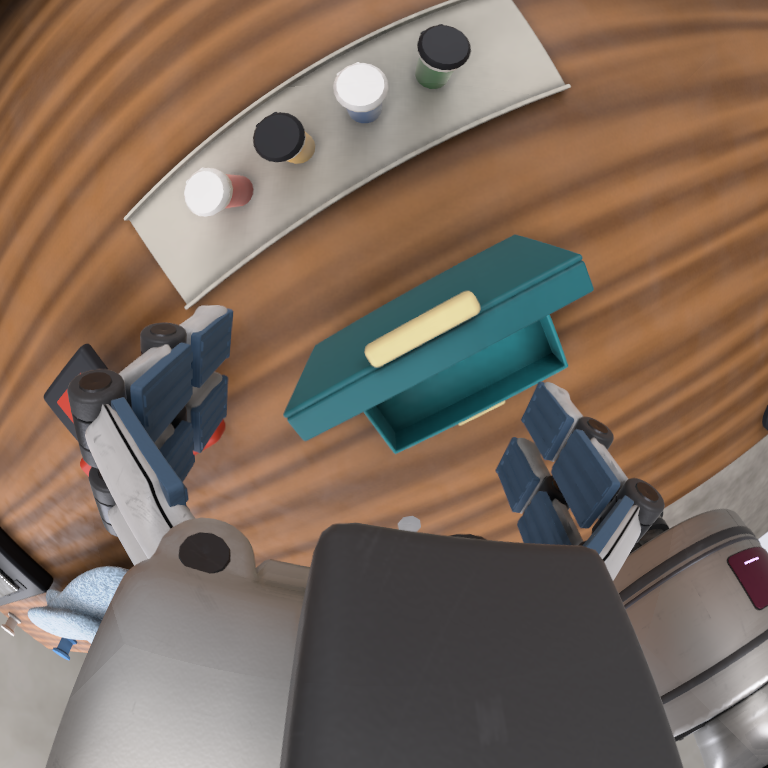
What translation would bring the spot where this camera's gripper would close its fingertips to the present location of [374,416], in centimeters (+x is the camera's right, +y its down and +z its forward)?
(-0.5, 1.9, 13.9)

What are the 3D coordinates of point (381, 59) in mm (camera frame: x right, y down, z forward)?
(-2, -207, 184)

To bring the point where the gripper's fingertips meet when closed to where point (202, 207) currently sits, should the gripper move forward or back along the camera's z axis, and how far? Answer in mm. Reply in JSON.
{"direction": "forward", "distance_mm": 29}

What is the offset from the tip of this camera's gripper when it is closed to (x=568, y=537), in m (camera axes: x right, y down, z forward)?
(0.065, 0.047, -0.036)

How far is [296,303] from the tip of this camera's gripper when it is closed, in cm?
14.8

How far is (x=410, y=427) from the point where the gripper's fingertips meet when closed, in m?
0.166

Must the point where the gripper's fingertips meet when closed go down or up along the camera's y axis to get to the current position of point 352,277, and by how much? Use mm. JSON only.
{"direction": "up", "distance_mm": 80}

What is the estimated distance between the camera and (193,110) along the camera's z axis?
0.648 ft

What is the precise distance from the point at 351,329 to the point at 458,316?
0.100 meters

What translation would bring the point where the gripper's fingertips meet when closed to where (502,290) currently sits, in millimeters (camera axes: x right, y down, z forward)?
(51, -44, 1)

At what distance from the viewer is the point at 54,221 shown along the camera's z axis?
22.3 cm

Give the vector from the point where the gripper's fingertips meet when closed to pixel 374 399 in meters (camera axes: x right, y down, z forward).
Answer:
(-0.002, 0.001, 0.019)

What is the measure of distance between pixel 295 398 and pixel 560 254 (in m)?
0.139

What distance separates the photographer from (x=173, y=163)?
215mm

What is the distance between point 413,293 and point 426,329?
0.270 ft

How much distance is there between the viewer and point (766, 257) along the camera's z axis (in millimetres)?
235

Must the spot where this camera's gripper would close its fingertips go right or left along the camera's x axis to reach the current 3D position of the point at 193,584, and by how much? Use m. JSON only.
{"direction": "left", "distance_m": 0.023}

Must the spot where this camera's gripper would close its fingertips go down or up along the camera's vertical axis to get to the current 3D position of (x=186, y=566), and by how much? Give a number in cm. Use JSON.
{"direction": "down", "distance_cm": 1.9}

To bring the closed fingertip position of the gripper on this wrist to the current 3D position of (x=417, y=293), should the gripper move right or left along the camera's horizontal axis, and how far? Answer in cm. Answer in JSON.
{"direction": "right", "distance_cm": 2.2}

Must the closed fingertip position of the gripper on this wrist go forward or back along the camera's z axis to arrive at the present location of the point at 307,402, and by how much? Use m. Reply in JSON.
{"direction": "forward", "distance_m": 0.020}
